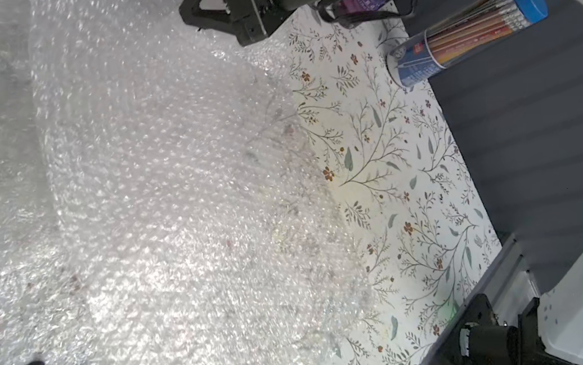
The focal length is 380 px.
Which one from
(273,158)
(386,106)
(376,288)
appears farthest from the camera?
(386,106)

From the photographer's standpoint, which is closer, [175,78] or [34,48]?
[34,48]

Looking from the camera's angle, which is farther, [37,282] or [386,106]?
[386,106]

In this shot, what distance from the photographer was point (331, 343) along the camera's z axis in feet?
1.37

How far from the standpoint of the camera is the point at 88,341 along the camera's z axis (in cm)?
25.6

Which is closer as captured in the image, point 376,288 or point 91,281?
point 91,281

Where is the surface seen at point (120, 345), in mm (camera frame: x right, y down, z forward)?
(-129, 113, 271)

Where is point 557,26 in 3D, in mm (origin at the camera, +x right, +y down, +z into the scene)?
(418, -236, 670)

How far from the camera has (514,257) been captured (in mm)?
782

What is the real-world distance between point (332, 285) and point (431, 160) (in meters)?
0.33

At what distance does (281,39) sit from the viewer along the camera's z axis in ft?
1.61

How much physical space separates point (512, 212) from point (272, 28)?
0.69m

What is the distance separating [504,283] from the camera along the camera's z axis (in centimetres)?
72.6

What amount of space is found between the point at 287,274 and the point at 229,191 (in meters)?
0.10

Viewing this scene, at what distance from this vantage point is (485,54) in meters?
0.74

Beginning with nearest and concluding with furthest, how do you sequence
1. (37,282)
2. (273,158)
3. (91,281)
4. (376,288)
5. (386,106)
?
(37,282), (91,281), (273,158), (376,288), (386,106)

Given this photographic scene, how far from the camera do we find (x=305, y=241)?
1.408 feet

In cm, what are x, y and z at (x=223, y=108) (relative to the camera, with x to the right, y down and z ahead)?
(-7.5, -7.3, 39.4)

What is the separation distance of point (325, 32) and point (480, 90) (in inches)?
14.22

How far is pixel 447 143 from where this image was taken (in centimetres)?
72.4

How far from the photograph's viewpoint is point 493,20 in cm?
55.2

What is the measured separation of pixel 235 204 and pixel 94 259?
143 mm

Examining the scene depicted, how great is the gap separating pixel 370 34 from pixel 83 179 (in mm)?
526
